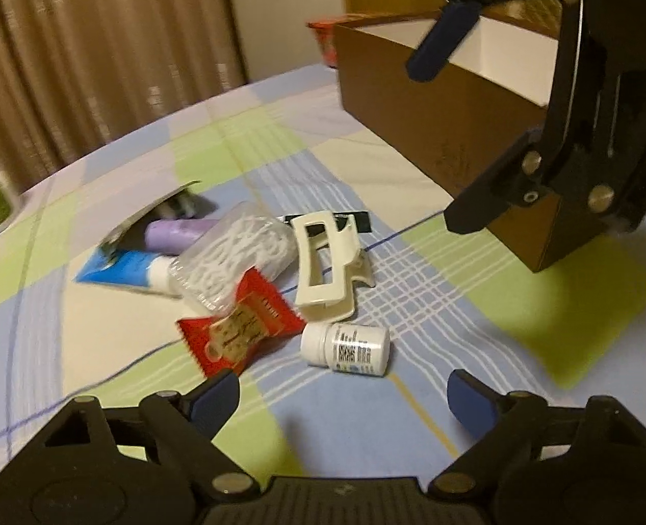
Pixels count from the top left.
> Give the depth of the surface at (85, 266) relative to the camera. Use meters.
Around 0.320 meters.
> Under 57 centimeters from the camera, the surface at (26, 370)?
Yes.
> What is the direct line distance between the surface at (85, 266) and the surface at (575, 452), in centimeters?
Around 38.9 centimeters.
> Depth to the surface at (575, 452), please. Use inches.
Around 2.2 inches.
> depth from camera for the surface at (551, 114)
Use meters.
Around 0.090 meters.
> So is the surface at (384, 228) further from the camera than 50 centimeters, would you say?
No.
